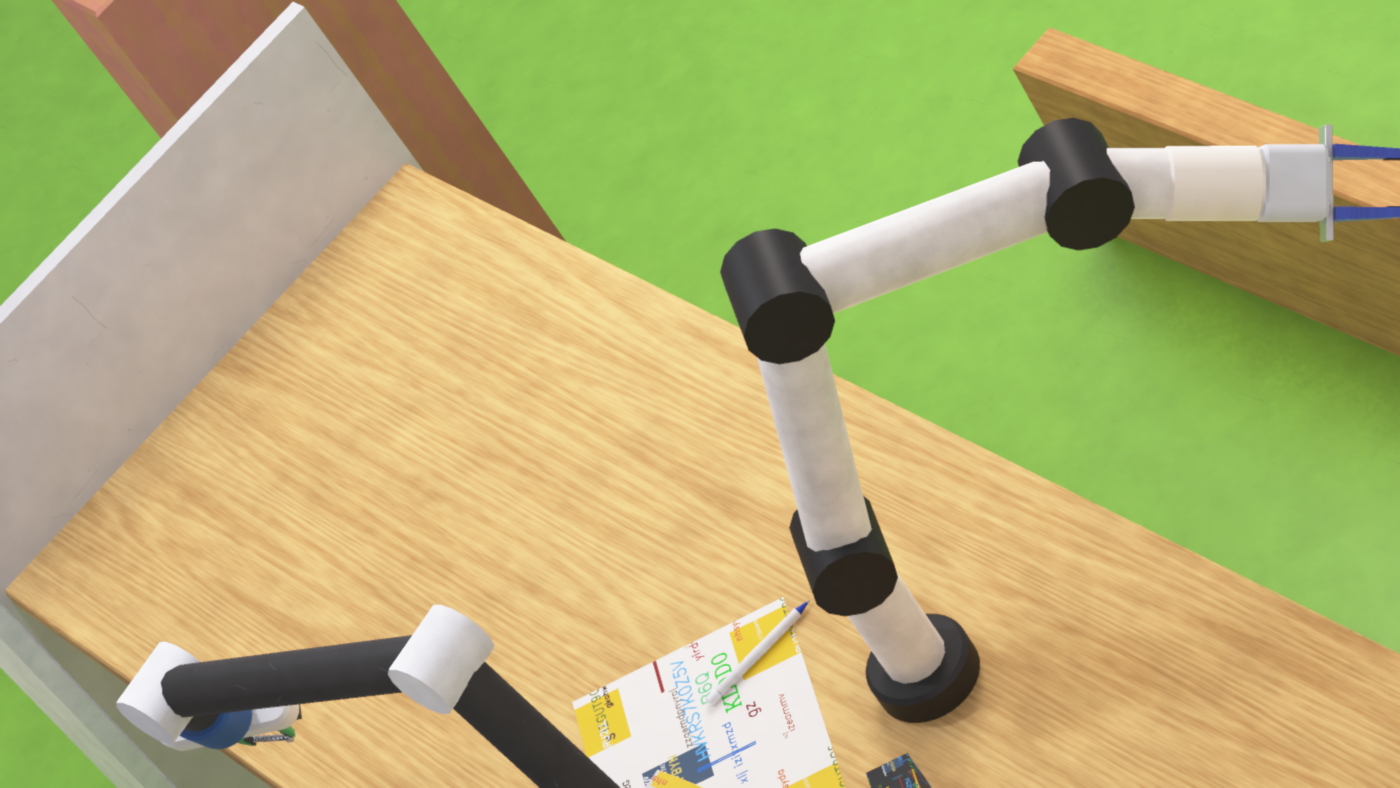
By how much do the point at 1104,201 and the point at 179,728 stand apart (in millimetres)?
863

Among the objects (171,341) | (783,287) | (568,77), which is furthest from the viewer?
(568,77)

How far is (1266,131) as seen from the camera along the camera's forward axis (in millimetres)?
4492

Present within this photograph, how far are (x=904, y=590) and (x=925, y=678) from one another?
9.3cm

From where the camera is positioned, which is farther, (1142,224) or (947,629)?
(1142,224)

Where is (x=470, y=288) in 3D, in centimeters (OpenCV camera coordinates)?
(-23.0, -10.6, 392.9)

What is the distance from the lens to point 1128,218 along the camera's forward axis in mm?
3059

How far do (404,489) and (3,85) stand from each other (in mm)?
2659

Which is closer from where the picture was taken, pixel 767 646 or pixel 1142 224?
pixel 767 646

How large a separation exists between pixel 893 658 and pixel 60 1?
53.72 inches

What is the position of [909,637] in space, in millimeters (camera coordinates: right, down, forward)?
(175, 203, 3266)

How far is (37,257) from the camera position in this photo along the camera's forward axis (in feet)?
19.412

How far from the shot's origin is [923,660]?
3.287 metres

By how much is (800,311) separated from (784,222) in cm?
226.2

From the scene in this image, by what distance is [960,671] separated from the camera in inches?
129.65

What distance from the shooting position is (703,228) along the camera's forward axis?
17.386 ft

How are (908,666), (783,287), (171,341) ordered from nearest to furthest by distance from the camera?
(783,287), (908,666), (171,341)

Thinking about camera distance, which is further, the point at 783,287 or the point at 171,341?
the point at 171,341

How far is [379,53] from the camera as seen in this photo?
4.345 metres

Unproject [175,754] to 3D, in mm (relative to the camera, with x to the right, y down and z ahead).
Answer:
(-559, 384, 4170)

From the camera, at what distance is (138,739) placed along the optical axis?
4130 millimetres

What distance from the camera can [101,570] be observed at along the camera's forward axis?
3905 mm

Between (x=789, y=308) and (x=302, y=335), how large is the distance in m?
1.127
